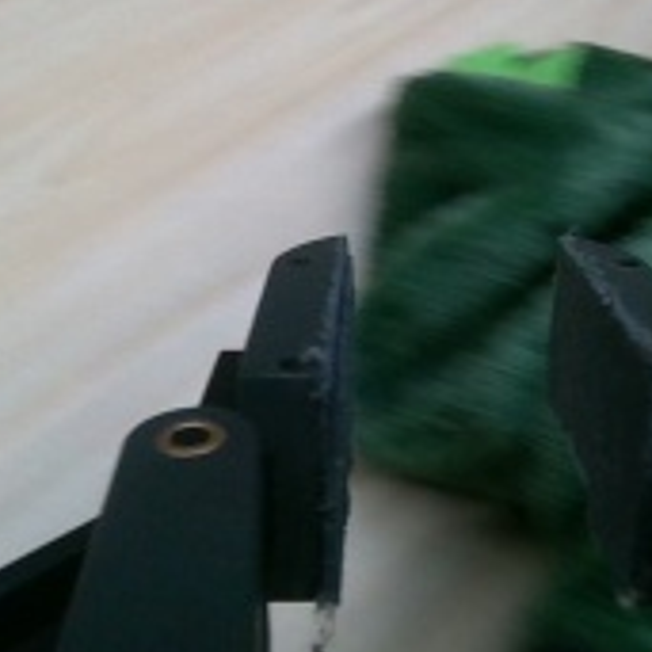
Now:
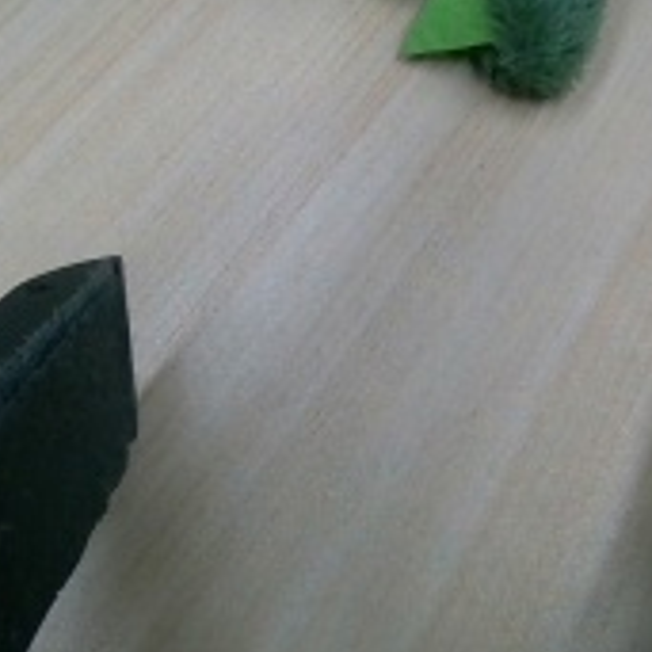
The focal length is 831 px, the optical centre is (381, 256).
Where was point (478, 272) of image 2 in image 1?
out of view
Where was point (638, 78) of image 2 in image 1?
out of view
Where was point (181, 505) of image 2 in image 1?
out of view
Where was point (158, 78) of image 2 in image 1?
out of view
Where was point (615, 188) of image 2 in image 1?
out of view
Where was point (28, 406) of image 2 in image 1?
on the gripper
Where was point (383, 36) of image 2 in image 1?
out of view
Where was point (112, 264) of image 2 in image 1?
on the gripper
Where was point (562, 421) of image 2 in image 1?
out of view
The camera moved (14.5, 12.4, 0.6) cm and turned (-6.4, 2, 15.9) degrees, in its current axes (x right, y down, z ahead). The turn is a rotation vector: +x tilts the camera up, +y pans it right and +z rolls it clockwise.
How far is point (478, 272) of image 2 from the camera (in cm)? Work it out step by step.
In image 1: out of view, so can't triangulate
Depth ≈ 11.4 cm
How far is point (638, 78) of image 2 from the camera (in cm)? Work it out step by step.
In image 1: out of view, so can't triangulate
Depth ≈ 13.0 cm
